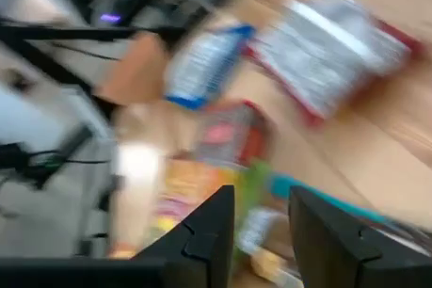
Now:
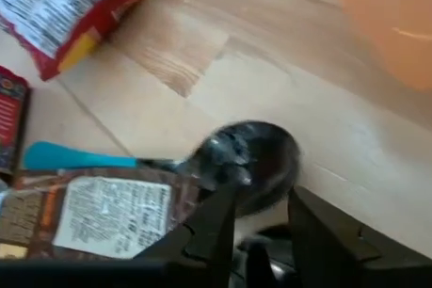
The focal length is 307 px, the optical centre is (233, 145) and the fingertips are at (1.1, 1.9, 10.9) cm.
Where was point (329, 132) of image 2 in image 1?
out of view
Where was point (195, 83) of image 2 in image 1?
out of view
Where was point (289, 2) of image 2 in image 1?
out of view
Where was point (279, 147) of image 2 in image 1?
out of view
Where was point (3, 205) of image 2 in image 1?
[274, 223]
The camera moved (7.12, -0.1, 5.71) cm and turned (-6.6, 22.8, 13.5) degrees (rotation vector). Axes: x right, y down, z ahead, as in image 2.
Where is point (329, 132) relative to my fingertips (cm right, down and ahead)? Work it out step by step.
Match in image 1: out of view, so can't triangulate
Depth by eye ≈ 12.9 cm
Right of the camera = (x − centre x) × depth / focal length = (329 − 233) × 12.9 / 307 = 4.0 cm
Down from the camera = (y − centre y) × depth / focal length = (132 − 145) × 12.9 / 307 = -0.5 cm
From the fingertips = (right, down, depth) − fingertips = (4.0, -0.5, 12.9) − (1.1, 1.9, 10.9) = (2.9, -2.4, 2.0) cm
Between the fingers? no
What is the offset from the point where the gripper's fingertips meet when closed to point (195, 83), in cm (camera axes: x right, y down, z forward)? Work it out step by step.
Match in image 1: out of view, so can't triangulate
Depth by eye ≈ 17.1 cm
Right of the camera = (x − centre x) × depth / focal length = (195 − 233) × 17.1 / 307 = -2.1 cm
Down from the camera = (y − centre y) × depth / focal length = (83 − 145) × 17.1 / 307 = -3.5 cm
From the fingertips = (right, down, depth) − fingertips = (-2.1, -3.5, 17.1) − (1.1, 1.9, 10.9) = (-3.2, -5.4, 6.2) cm
Between the fingers? no
